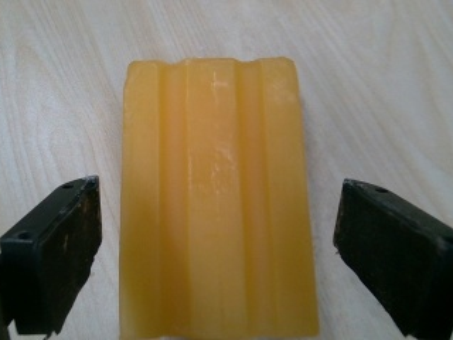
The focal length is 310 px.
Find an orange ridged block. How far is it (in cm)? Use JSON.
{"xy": [217, 191], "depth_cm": 11.5}
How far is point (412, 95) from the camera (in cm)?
15.2
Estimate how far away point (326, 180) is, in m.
0.146
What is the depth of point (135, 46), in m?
0.161
